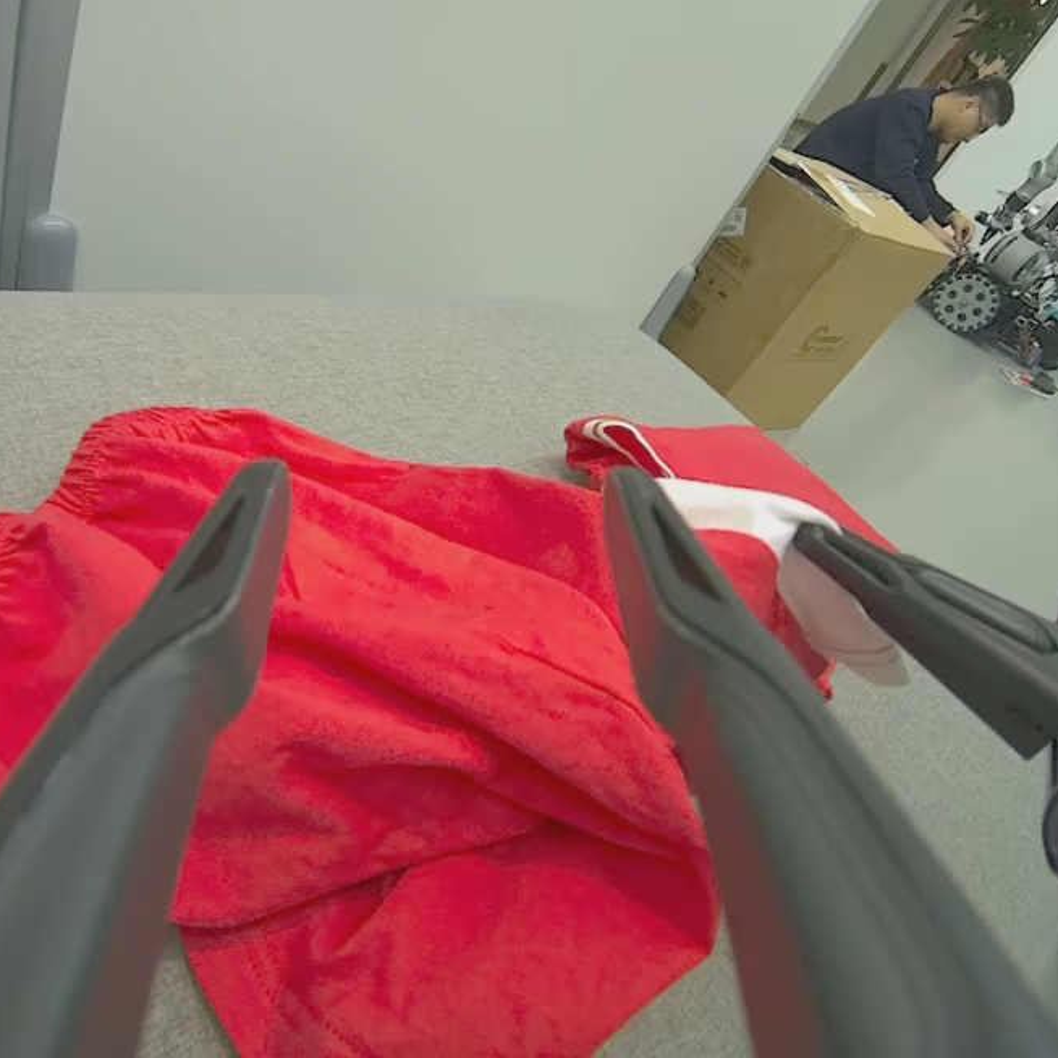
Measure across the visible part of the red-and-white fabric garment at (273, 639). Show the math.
Physical span ≈ 18.1 cm
Edge pixels: (197, 973), (319, 439)
Apparent span = √((319 − 197)² + (973 − 439)²) = 548 px
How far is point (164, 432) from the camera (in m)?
0.28
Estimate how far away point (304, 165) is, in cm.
72.3
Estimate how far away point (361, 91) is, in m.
0.70
